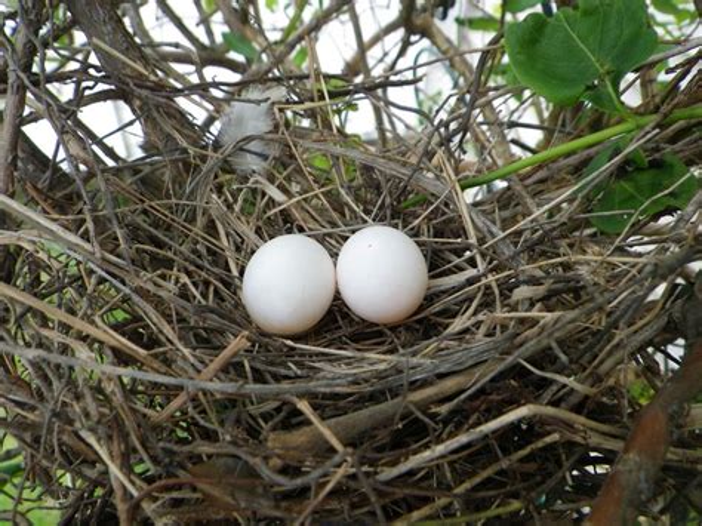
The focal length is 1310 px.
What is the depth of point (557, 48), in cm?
33.0
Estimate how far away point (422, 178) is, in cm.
35.9
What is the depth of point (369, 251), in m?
0.34
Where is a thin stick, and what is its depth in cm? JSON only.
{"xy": [205, 377], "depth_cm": 29.9}
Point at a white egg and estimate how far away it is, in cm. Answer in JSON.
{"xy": [289, 285], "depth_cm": 33.5}
